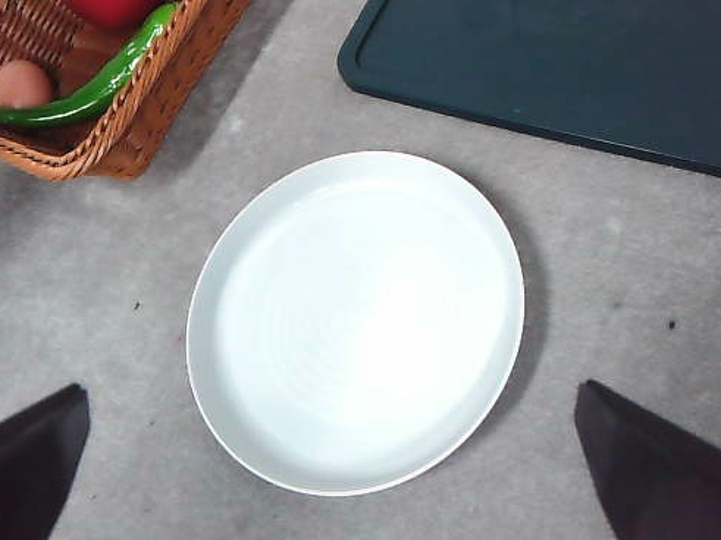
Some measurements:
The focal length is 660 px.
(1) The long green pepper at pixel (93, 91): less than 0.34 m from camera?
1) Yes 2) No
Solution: 2) No
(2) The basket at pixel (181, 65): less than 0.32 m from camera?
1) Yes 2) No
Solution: 2) No
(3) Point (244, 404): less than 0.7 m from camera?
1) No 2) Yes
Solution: 2) Yes
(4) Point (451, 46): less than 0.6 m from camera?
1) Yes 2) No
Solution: 1) Yes
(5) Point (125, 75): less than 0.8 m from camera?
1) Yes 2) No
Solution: 1) Yes
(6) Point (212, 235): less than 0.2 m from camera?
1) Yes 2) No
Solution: 2) No
